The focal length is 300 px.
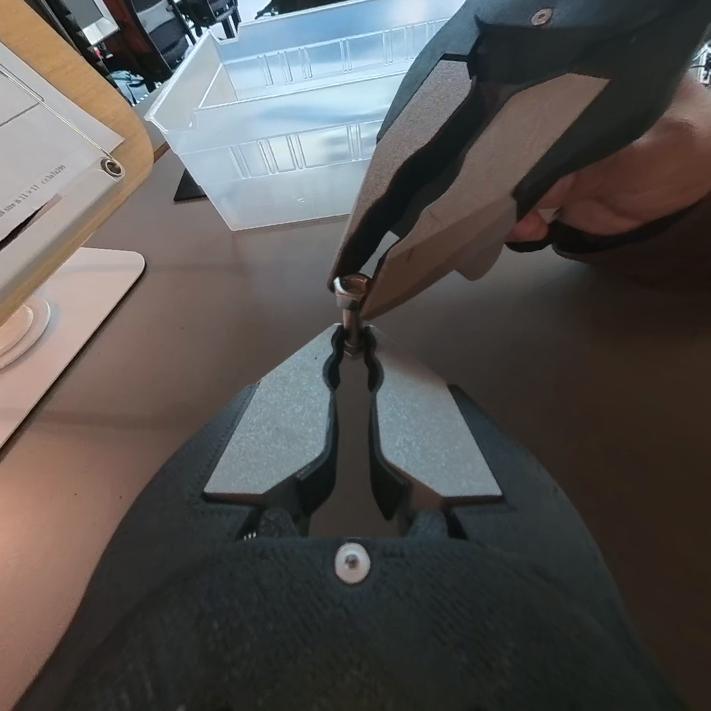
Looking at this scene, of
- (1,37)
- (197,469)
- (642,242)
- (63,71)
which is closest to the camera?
(197,469)

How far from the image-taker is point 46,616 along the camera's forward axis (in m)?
0.15

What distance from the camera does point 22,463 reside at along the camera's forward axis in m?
0.20

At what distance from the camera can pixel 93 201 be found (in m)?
0.19

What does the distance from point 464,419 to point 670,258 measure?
18.4 cm

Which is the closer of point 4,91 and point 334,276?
point 334,276

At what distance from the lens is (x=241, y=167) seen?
0.24 metres

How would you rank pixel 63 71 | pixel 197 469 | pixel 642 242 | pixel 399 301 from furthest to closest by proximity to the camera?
pixel 63 71 → pixel 642 242 → pixel 399 301 → pixel 197 469

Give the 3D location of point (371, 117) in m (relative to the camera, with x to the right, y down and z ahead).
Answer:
(0.012, -0.172, 0.215)

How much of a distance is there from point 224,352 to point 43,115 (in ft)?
0.61

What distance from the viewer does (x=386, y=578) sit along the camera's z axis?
0.158ft

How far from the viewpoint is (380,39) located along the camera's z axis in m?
0.32

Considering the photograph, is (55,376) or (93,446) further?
(55,376)

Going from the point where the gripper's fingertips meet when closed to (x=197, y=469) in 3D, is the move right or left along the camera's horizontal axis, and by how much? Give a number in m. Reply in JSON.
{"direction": "left", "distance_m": 0.036}

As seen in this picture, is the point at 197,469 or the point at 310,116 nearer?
the point at 197,469

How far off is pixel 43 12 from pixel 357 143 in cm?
73.4

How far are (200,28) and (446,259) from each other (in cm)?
414.3

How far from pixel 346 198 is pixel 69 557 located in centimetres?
31.6

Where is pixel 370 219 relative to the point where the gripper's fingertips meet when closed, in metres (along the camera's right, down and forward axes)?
(0.007, -0.041, -0.030)

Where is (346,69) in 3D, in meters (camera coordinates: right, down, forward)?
(-0.010, -0.326, 0.341)

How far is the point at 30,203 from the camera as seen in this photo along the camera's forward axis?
176 millimetres

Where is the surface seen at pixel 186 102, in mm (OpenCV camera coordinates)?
(-145, -217, 255)

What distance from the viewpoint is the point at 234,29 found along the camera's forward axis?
317.5 cm

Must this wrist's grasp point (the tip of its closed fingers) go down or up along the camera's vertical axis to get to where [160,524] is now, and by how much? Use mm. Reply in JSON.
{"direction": "down", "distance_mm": 48}

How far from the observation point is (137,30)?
1.73 meters

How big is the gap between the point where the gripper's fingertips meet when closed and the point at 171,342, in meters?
0.17

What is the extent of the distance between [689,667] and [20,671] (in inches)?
11.38
